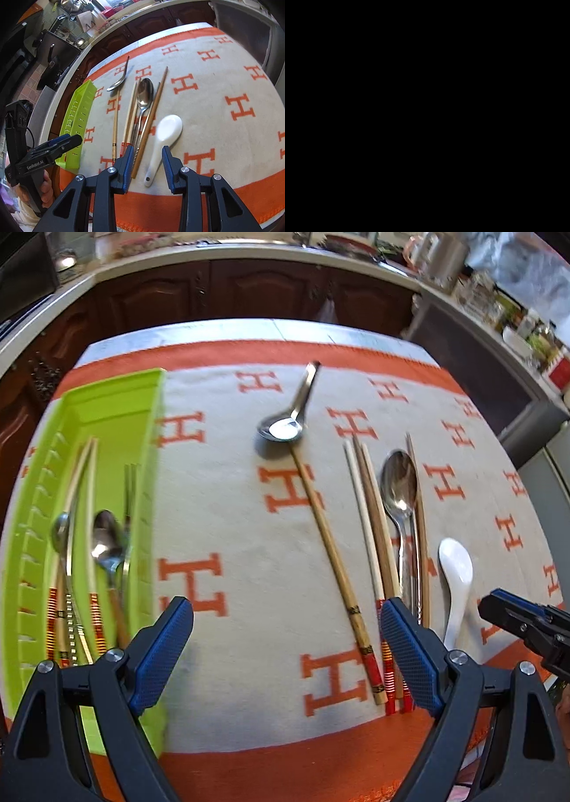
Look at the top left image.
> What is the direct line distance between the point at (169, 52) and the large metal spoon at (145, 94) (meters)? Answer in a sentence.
The straight-line distance between the point at (169, 52) and the large metal spoon at (145, 94) is 0.166 m.
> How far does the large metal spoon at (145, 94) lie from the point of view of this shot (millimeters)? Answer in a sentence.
Looking through the camera, the large metal spoon at (145, 94) is about 206 mm away.
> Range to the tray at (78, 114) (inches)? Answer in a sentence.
In camera coordinates, the tray at (78, 114) has a depth of 10.9 in.
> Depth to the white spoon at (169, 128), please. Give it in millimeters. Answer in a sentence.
Along the camera's viewing axis, the white spoon at (169, 128) is 160 mm out.
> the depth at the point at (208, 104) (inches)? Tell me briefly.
The point at (208, 104) is at a depth of 6.2 in.
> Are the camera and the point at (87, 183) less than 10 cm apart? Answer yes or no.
Yes
